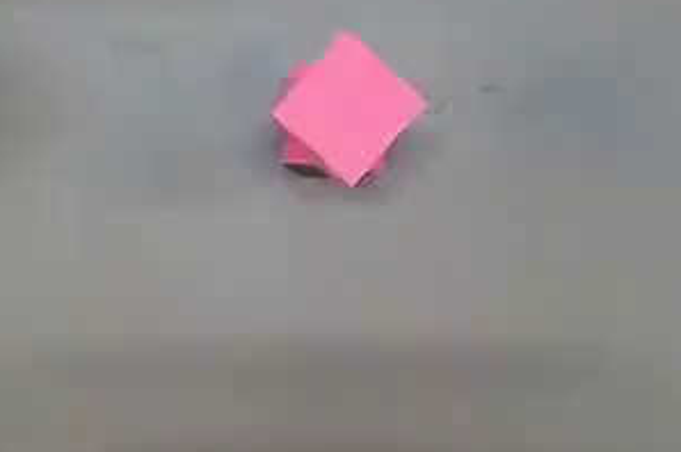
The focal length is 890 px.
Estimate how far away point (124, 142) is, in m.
0.600
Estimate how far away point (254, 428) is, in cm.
63.0
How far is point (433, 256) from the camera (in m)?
0.609
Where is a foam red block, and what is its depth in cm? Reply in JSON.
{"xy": [346, 108], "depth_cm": 47.6}
